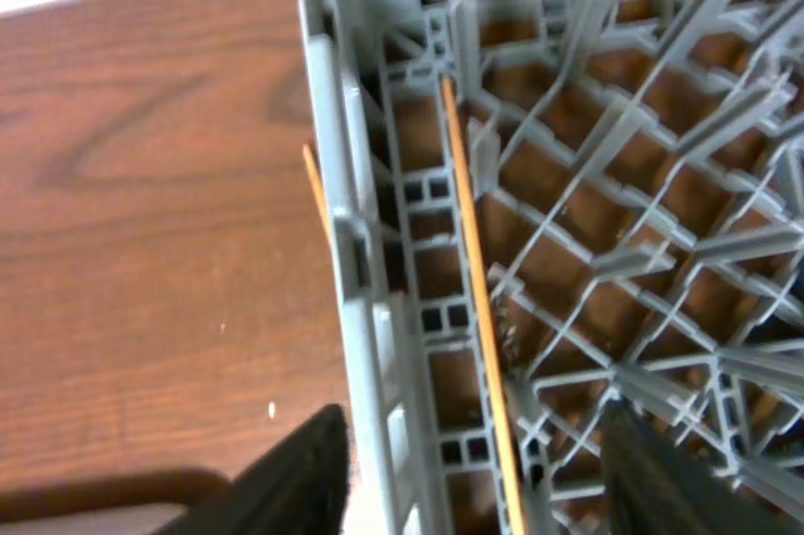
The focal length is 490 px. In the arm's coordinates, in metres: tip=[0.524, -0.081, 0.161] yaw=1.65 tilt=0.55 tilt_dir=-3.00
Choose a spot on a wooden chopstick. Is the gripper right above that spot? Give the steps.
Wooden chopstick: at (465, 199)
Going straight down, the gripper lands at: (476, 371)
Error right in the picture ~ -0.004 m
Error up in the picture ~ 0.083 m
Picture right, in the arm's axes = (cos(yaw), sin(yaw)) = (cos(1.65), sin(1.65)) = (-0.079, 0.997)
Picture up, in the arm's axes = (-sin(yaw), cos(yaw)) = (-0.997, -0.079)
Move = error right * picture right + error up * picture up = -0.004 * (-0.079, 0.997) + 0.083 * (-0.997, -0.079) = (-0.082, -0.011) m
New position = tip + move = (0.524, -0.081) + (-0.082, -0.011) = (0.442, -0.092) m
Distance to move = sqrt((-0.082)**2 + (-0.011)**2) = 0.083 m
Lined up (within 0.02 m)? 0.083 >= 0.02, so no
